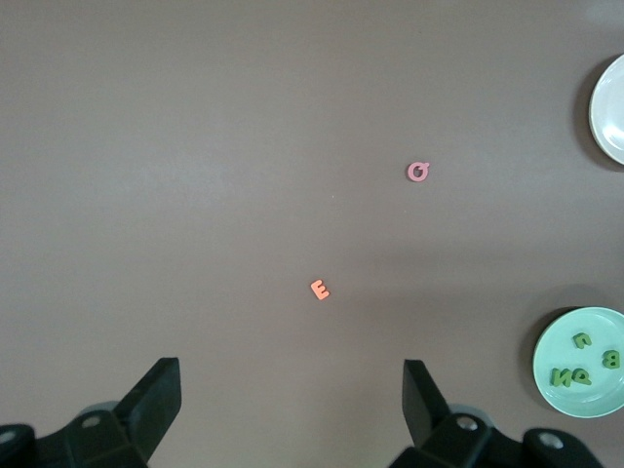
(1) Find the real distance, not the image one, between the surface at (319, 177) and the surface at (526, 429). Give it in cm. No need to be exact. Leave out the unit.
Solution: 59
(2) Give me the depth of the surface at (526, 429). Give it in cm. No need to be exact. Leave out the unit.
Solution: 69
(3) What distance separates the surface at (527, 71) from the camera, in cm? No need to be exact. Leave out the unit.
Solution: 63
